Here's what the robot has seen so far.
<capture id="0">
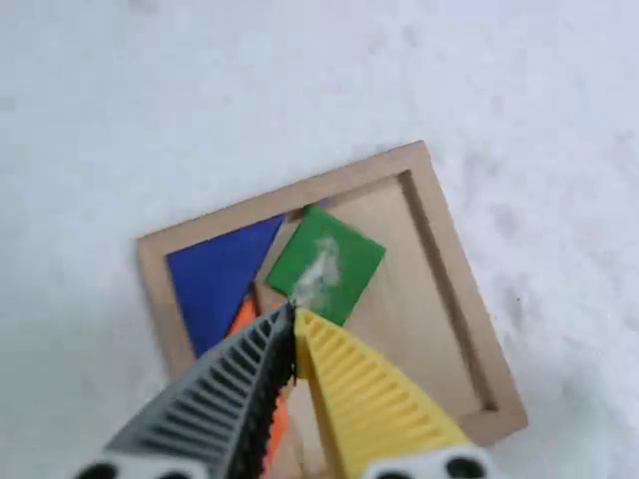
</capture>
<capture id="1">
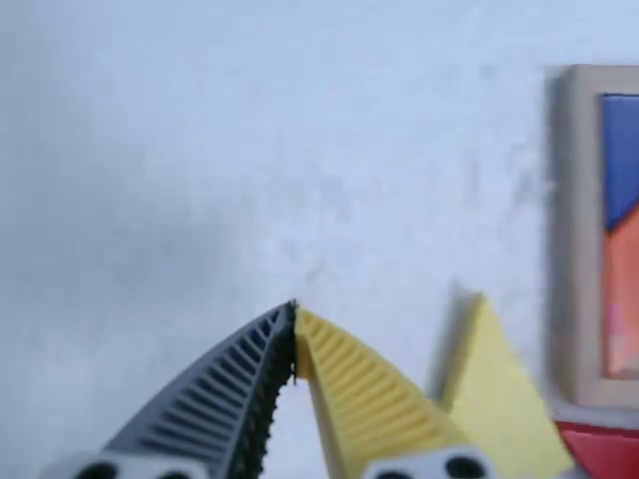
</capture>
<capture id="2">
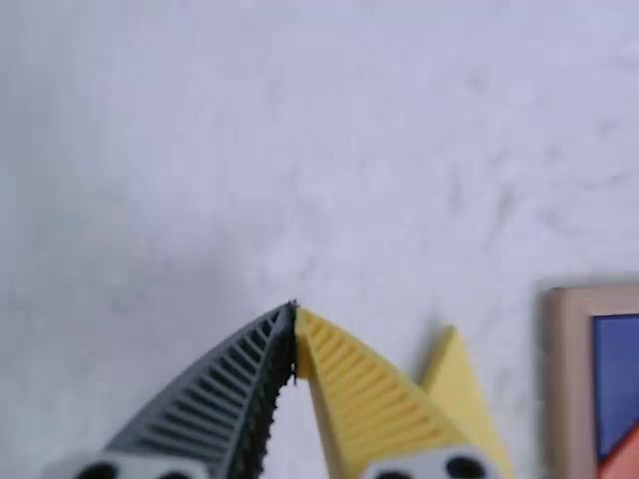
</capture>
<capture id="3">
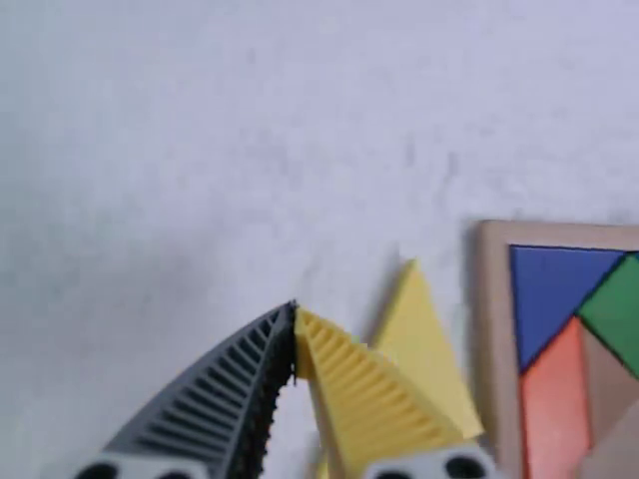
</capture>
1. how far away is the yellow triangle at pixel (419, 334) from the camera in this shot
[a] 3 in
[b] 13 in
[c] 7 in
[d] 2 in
c
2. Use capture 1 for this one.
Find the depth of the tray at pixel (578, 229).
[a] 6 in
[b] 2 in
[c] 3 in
a
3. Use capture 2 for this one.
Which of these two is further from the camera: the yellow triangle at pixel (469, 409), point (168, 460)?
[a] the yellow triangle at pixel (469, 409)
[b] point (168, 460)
a
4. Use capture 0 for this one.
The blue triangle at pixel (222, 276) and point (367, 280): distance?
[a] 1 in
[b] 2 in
b
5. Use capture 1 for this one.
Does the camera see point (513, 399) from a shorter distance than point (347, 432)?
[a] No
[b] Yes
a
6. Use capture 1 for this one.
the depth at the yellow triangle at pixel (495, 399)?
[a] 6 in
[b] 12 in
a
